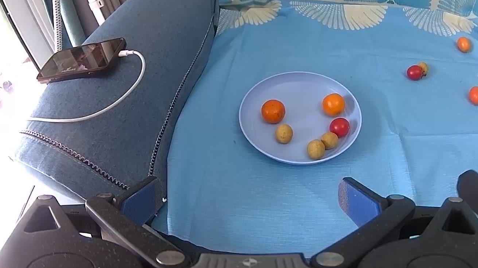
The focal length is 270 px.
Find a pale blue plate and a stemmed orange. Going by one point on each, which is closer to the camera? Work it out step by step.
Pale blue plate: at (260, 93), depth ≈ 47.9 cm
Stemmed orange: at (476, 95), depth ≈ 40.1 cm
Depths: 40.1 < 47.9
Closer: stemmed orange
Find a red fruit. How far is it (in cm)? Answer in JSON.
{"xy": [413, 72], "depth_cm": 47.1}
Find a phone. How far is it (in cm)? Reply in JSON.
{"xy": [82, 60], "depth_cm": 34.7}
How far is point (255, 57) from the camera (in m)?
0.57
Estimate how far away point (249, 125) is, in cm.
43.6
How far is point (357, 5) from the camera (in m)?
0.64
